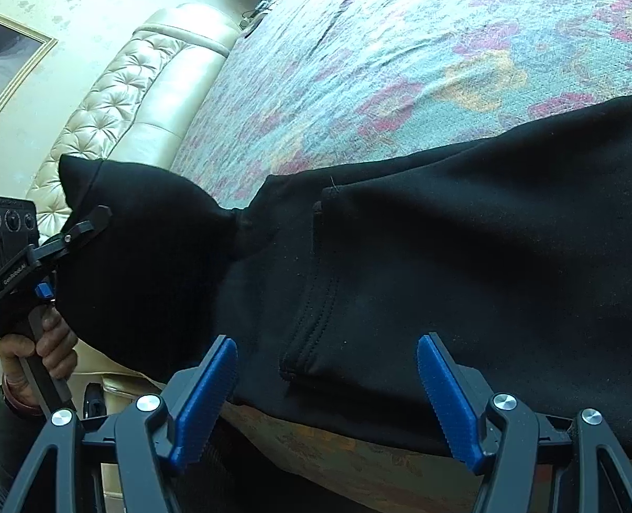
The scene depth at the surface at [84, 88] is 121.9 centimetres.
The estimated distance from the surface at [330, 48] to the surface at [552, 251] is 51.2 centimetres.
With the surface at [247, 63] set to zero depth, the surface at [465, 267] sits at -88.3 centimetres.
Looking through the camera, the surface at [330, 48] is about 47.1 centimetres away.
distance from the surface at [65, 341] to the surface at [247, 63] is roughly 112.9 centimetres
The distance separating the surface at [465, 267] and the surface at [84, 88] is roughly 192.3 centimetres.
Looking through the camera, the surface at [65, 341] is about 22.5 centimetres away.
